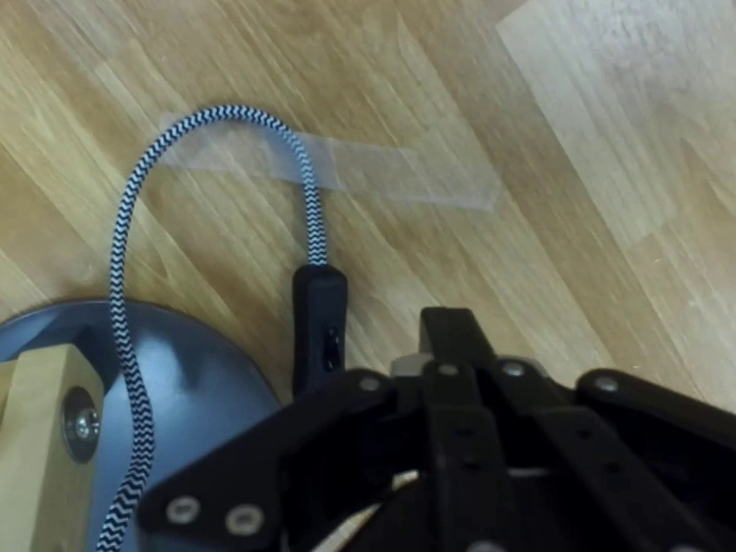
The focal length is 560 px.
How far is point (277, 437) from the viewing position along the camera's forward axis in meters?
0.101

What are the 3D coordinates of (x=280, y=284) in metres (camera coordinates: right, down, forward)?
(-0.035, 0.003, 0.220)

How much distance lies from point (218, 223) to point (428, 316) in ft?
0.308

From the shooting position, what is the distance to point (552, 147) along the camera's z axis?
0.726ft

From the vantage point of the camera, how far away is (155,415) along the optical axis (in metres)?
0.217

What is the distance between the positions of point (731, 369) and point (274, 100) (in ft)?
0.752

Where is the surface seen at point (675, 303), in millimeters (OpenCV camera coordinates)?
(131, 12, 245)

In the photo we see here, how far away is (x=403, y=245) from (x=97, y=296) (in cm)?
11.9

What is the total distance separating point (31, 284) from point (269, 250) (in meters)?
0.090

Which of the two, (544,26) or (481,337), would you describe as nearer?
(481,337)

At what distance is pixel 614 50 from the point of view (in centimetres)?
21.5

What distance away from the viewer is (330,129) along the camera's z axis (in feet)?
0.684

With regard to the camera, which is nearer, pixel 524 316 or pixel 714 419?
pixel 714 419

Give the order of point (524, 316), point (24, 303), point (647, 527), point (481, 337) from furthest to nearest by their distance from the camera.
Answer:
point (524, 316)
point (24, 303)
point (481, 337)
point (647, 527)

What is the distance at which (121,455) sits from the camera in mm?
216

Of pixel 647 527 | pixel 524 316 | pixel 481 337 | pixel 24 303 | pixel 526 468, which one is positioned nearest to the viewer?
pixel 647 527

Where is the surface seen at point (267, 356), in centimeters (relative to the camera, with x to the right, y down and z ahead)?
(-4.1, 3.2, 22.7)

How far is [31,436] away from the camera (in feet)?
0.459

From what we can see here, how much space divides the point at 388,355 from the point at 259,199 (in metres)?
0.082

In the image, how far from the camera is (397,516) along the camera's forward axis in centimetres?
8.6

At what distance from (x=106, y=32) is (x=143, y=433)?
0.141 m

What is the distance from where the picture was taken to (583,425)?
0.100m

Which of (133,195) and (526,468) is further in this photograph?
(133,195)
